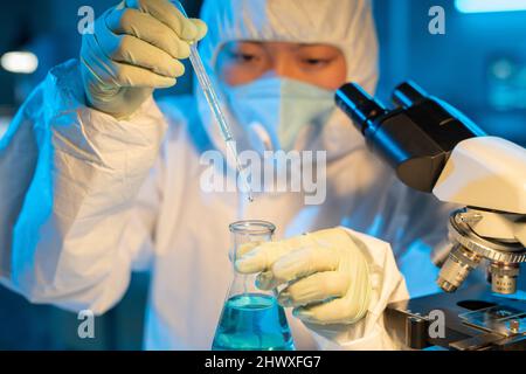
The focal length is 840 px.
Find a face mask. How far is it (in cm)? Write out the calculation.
Location: (279, 111)
Opposite edges: (229, 108), (330, 113)
Apparent size = √((330 - 229)² + (113 - 108)²) = 101 px
Real size ≈ 12.5 cm
Distance from the camera = focal length × real size / apparent size = 840 × 12.5 / 101 = 104.0 cm
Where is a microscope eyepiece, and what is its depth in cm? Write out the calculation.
Location: (359, 105)
Opposite edges: (339, 89), (375, 119)
Apparent size = √((375 - 339)² + (119 - 89)²) = 47 px
Real size ≈ 5.0 cm
Distance from the camera = focal length × real size / apparent size = 840 × 5.0 / 47 = 89.4 cm
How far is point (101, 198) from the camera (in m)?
0.909
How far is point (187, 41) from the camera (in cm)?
81.4
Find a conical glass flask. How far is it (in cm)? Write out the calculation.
Location: (251, 304)
Opposite edges: (248, 221), (253, 350)
Apparent size = √((253 - 248)² + (350 - 221)²) = 129 px
Real size ≈ 11.6 cm
Distance from the camera = focal length × real size / apparent size = 840 × 11.6 / 129 = 75.5 cm
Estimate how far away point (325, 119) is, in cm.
106.6
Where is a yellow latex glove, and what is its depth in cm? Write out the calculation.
Location: (313, 275)
Opposite edges: (240, 253), (371, 292)
Apparent size = √((371 - 240)² + (292 - 253)²) = 137 px
Real size ≈ 13.1 cm
Distance from the camera = focal length × real size / apparent size = 840 × 13.1 / 137 = 80.3 cm
